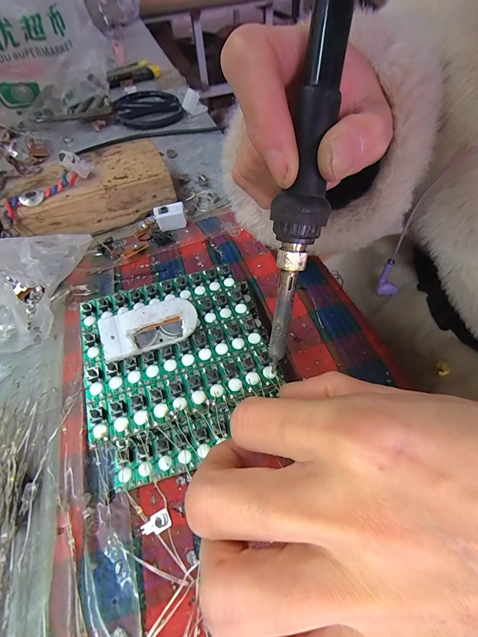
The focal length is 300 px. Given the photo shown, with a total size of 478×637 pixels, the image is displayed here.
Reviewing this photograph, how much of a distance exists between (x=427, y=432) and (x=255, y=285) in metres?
0.165

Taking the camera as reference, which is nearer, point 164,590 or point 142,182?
point 164,590

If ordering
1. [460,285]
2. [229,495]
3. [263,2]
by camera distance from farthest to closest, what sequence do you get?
1. [263,2]
2. [460,285]
3. [229,495]

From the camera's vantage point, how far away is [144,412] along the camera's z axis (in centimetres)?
14.4

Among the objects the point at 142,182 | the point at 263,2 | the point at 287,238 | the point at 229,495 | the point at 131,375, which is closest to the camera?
the point at 229,495

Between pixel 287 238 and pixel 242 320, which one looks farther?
pixel 242 320

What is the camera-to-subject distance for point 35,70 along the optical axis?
376 millimetres

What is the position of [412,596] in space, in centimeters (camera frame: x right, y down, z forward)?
(3.8, 6.1, 6.6)

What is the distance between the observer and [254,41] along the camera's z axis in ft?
0.320

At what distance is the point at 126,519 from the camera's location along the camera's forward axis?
0.143m

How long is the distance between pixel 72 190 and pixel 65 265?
86mm

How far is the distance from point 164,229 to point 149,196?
3.4cm

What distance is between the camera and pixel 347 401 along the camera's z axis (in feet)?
0.268

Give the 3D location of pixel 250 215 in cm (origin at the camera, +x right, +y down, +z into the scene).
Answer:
(0.8, -7.2, 21.0)

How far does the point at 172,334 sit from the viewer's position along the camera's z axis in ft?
0.535

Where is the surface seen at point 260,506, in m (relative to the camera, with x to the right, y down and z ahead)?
(0.006, 0.049, 0.078)

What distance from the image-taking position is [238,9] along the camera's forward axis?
1.139 meters

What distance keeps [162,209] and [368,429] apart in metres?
0.249

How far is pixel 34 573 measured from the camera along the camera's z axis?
0.136 metres

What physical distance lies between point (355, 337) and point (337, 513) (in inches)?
5.39

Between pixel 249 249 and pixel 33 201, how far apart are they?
182 mm

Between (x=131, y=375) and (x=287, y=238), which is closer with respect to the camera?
(x=287, y=238)

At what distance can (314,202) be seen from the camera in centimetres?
11.3
